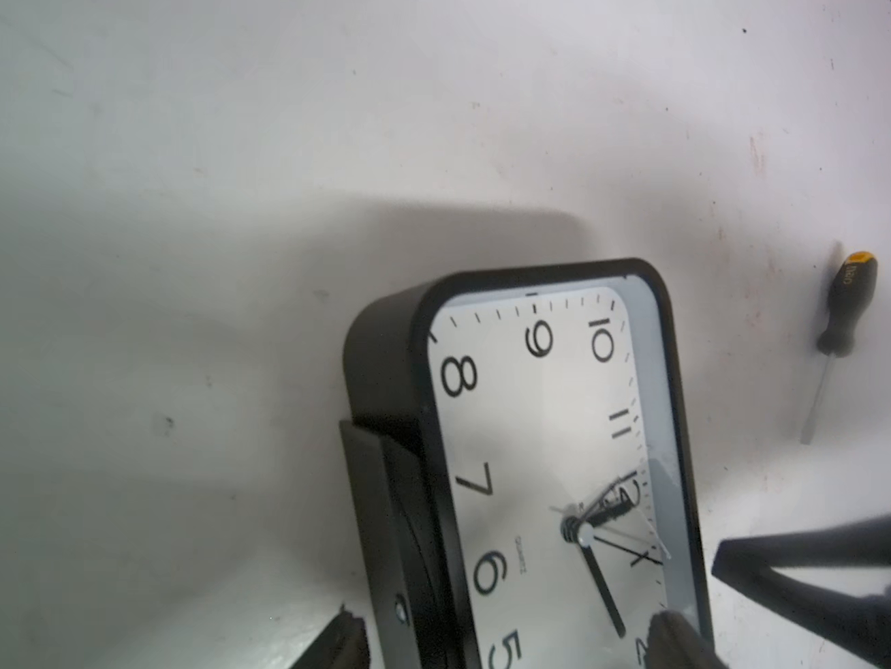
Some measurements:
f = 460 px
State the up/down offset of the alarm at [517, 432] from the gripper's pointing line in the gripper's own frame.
up by 1.5 centimetres
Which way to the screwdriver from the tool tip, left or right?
right
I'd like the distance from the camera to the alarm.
13.0 centimetres
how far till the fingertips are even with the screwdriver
26.8 centimetres
